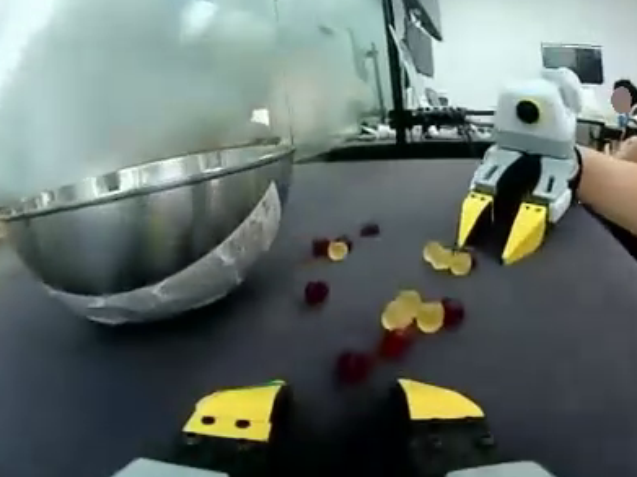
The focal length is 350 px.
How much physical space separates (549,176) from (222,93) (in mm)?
839

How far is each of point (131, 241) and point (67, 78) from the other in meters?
0.55

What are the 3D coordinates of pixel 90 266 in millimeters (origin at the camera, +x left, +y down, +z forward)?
(100, 12, 127)

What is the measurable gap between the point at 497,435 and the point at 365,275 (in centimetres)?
14.5

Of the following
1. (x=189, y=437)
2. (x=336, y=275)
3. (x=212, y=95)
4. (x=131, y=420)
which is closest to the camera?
(x=189, y=437)

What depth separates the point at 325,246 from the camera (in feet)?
0.90

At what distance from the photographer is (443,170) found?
60.3cm

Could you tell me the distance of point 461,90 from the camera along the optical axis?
3145mm

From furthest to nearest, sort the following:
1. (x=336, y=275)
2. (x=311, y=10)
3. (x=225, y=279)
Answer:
(x=311, y=10) → (x=336, y=275) → (x=225, y=279)

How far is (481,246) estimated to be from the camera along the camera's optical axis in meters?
0.25

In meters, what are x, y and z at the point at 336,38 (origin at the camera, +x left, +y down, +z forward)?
(-0.083, -0.997, 1.506)

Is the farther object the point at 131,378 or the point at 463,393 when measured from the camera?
the point at 131,378

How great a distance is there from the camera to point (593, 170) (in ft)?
0.95

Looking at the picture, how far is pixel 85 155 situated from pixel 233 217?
54.6cm

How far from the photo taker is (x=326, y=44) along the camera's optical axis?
55.43 inches

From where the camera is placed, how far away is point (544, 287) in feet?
0.57

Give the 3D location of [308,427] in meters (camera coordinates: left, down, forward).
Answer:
(0.004, 0.067, 0.110)

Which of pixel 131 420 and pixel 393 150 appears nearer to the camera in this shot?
pixel 131 420

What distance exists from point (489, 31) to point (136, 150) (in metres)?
3.63

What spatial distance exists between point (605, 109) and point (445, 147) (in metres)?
2.85

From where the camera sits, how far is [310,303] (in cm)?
19.9

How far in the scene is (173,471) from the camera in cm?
5.7

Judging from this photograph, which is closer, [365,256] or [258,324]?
[258,324]
